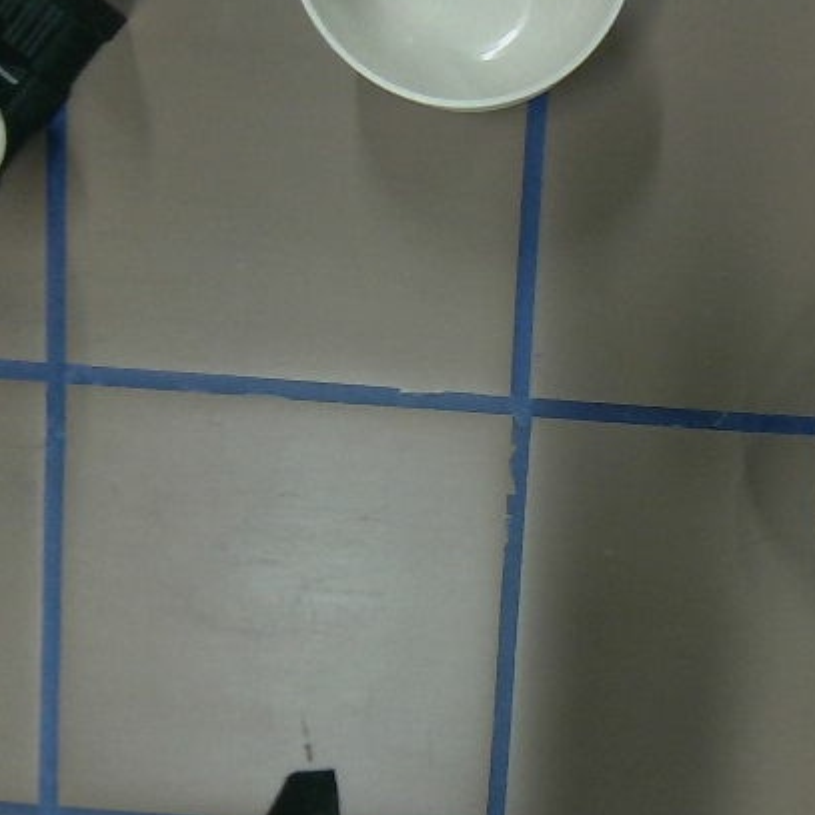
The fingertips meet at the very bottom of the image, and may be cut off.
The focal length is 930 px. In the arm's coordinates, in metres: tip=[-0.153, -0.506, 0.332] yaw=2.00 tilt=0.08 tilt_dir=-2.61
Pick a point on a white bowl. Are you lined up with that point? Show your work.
White bowl: pixel (463, 39)
Going straight down, the gripper lands at: (580, 538)
Error right in the image ≈ -0.054 m
Error up in the image ≈ 0.249 m
Image right, in the arm's axes = (cos(yaw), sin(yaw)) = (cos(2.00), sin(2.00)) = (-0.416, 0.909)
Image up, in the arm's axes = (-sin(yaw), cos(yaw)) = (-0.909, -0.416)
Move = error right × image right + error up × image up = -0.054 × (-0.416, 0.909) + 0.249 × (-0.909, -0.416) = (-0.204, -0.153) m
Goal = tip + move = (-0.153, -0.506) + (-0.204, -0.153) = (-0.357, -0.659) m
Length of the move = √((-0.204)² + (-0.153)²) = 0.255 m
Lined up (within 0.02 m)? 0.255 ≥ 0.02, so no
